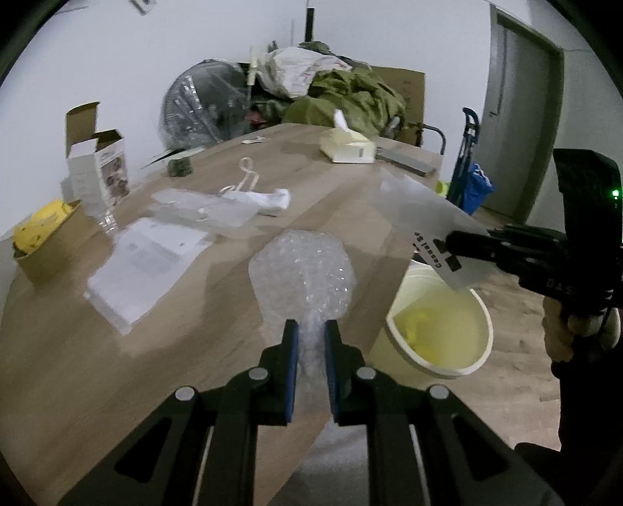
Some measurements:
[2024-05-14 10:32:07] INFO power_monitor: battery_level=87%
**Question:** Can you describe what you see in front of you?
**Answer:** A gripper holds a piece of bubble wrap over a wooden table scattered with plastic packaging, a tissue box and a white carton, while another gripper on the right holds a plastic bag near a bin.

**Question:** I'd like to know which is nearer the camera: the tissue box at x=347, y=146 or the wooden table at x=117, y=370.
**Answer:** wooden table

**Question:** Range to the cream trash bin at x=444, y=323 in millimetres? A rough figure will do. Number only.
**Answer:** 446

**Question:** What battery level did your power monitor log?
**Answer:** 87%

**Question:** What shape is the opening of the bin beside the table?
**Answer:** Round

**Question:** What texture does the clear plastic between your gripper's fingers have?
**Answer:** Bubbly, like bubble wrap

